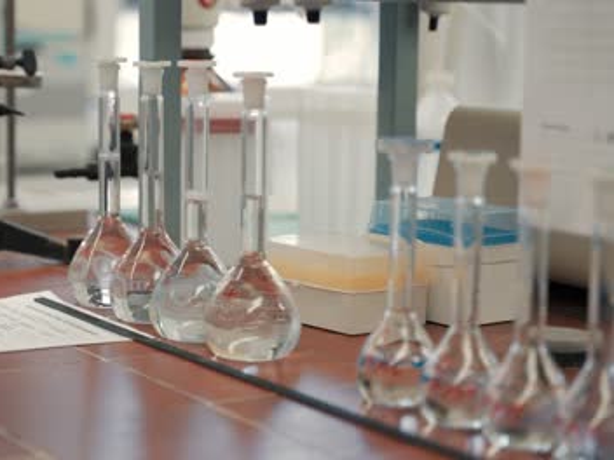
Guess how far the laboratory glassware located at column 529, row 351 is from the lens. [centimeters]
140.7
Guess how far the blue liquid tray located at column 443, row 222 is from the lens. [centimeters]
184.9
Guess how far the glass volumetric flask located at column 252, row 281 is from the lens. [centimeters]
162.6
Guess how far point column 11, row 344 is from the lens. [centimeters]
175.0
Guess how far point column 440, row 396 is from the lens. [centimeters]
146.6
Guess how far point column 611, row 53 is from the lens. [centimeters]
158.1
